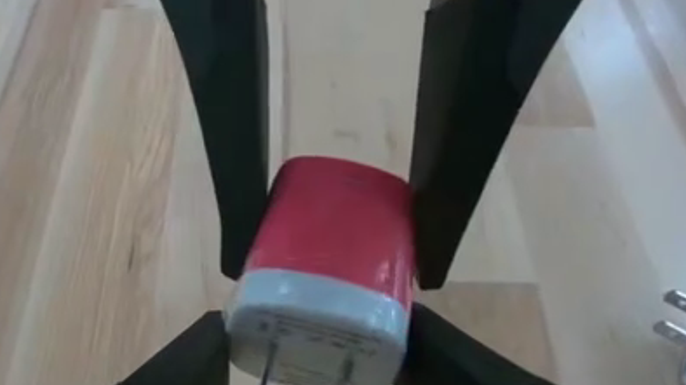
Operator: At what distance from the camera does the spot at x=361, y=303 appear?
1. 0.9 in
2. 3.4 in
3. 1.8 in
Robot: 2.
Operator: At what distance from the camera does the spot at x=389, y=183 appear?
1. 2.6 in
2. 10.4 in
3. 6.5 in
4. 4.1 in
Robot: 4.
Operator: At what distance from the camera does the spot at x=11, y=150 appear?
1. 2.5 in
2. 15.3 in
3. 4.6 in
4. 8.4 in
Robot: 4.
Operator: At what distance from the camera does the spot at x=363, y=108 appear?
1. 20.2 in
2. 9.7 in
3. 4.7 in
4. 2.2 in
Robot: 2.
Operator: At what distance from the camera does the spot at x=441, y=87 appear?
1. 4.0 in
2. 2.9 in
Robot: 1.
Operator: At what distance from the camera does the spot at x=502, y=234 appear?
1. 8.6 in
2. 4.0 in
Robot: 1.
